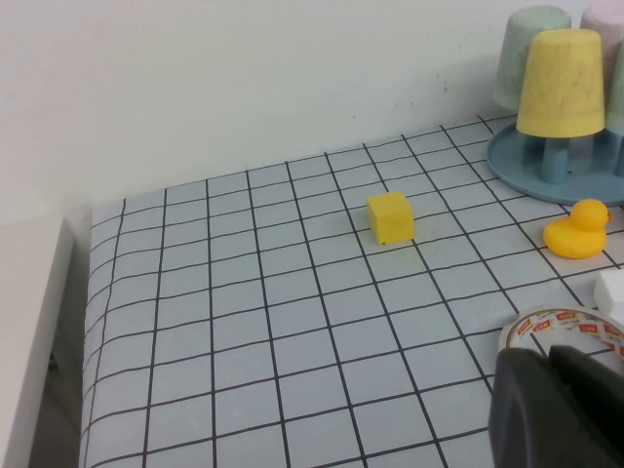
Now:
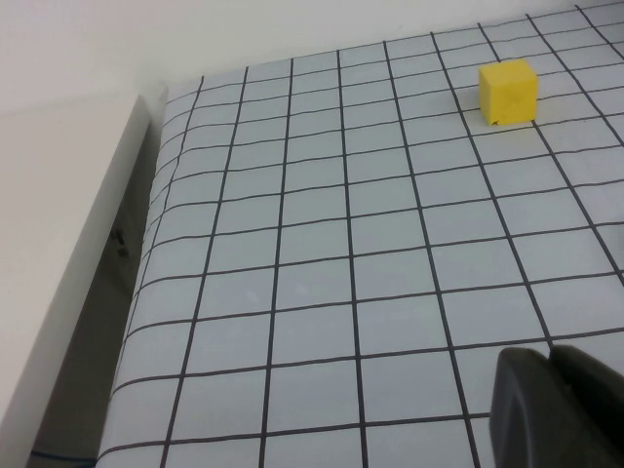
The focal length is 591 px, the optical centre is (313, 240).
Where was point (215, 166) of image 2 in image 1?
[147, 294]
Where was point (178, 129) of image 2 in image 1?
[107, 255]
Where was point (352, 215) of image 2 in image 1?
[274, 337]
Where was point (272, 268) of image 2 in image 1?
[209, 395]
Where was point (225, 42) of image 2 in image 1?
[144, 169]
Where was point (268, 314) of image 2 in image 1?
[210, 441]
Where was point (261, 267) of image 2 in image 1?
[199, 395]
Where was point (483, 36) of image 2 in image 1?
[368, 157]
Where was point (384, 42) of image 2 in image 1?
[286, 163]
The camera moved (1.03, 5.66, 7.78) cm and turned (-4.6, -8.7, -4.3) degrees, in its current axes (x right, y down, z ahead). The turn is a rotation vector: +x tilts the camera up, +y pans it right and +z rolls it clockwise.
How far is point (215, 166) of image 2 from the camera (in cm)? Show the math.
In image 1: (147, 294)
Lens distortion: small
Corrected for the turn = (147, 294) rotated by (4.6, 8.7, 4.3) degrees = (239, 237)
Parallax in y = 237 - 166 = 71 px
Pixels from centre = 237 - 240 = -3 px
Depth = (focal length · move down - pixels from centre · move ahead) / parallax = (591 · 5.66 - (-3) · 7.78) / 71 = (3345.06 - (-23.34)) / 71 = 3368.4 / 71 = 47.4 cm
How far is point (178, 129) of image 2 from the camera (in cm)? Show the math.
In image 1: (107, 255)
Lens distortion: small
Corrected for the turn = (107, 255) rotated by (4.6, 8.7, 4.3) degrees = (204, 196)
Parallax in y = 196 - 129 = 67 px
Pixels from centre = 196 - 240 = -44 px
Depth = (focal length · move down - pixels from centre · move ahead) / parallax = (591 · 5.66 - (-44) · 7.78) / 67 = (3345.06 - (-342.32)) / 67 = 3687.38 / 67 = 55.0 cm
